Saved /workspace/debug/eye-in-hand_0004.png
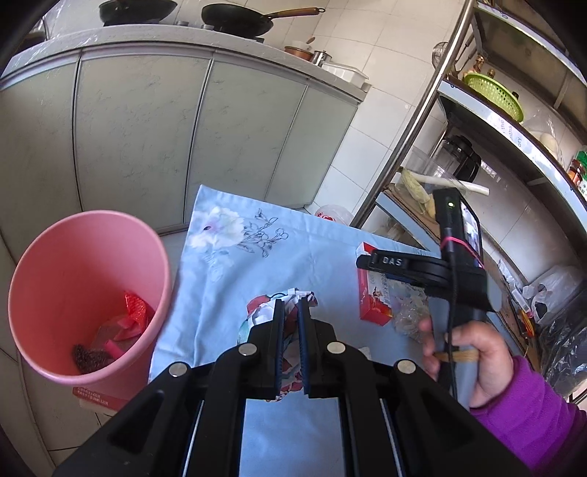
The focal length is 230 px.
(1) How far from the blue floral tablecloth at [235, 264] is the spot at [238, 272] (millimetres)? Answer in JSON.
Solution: {"answer_mm": 10}
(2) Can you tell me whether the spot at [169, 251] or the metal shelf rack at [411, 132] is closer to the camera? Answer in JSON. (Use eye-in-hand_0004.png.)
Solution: {"answer": "metal shelf rack at [411, 132]"}
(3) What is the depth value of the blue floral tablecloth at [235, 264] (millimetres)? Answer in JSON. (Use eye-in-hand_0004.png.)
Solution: {"answer_mm": 255}
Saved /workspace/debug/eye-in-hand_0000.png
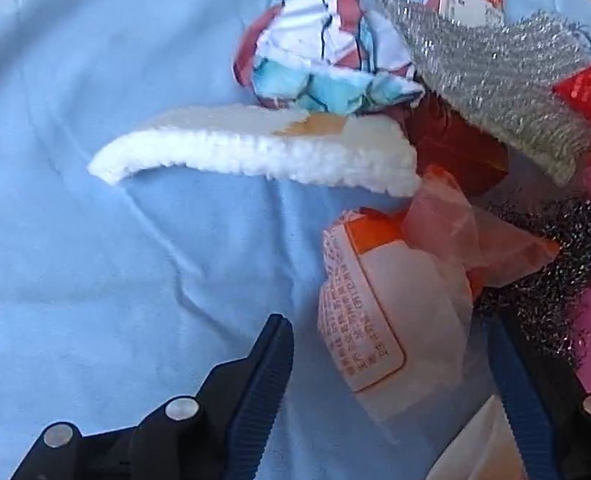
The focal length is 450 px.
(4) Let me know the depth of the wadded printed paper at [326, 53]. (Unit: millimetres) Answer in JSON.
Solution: {"answer_mm": 130}
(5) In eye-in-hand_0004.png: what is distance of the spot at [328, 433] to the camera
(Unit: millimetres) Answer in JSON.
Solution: {"answer_mm": 155}
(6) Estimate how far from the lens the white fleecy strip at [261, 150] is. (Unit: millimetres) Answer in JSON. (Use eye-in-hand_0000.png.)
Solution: {"answer_mm": 114}
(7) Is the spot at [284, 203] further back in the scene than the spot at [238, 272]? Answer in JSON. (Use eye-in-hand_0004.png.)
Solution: {"answer": true}
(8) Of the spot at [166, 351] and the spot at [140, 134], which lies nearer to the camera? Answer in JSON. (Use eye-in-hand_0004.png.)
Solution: {"answer": "spot at [166, 351]"}
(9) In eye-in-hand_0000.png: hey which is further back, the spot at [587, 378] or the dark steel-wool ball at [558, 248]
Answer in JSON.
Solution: {"answer": "spot at [587, 378]"}
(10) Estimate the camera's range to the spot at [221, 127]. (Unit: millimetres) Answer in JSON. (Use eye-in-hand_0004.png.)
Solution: {"answer_mm": 651}
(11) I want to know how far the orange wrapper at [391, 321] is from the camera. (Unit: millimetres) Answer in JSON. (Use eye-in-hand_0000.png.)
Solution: {"answer_mm": 108}
